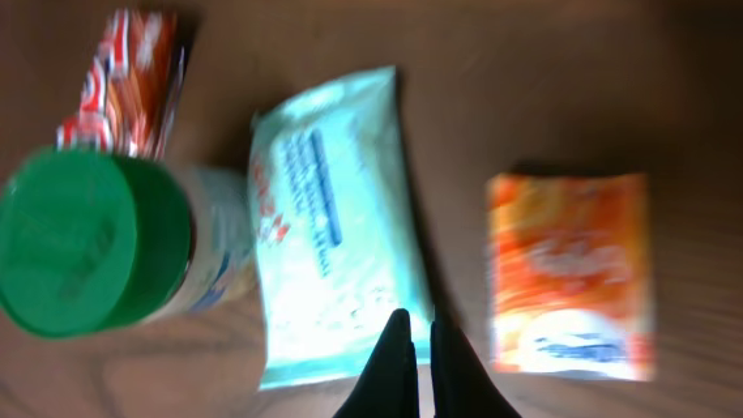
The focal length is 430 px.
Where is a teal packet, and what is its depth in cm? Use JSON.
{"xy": [340, 260], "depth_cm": 17.3}
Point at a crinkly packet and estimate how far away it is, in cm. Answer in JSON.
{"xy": [119, 124], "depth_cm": 21.5}
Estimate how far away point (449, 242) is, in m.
0.19
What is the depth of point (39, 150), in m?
0.25
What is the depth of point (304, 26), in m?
0.22
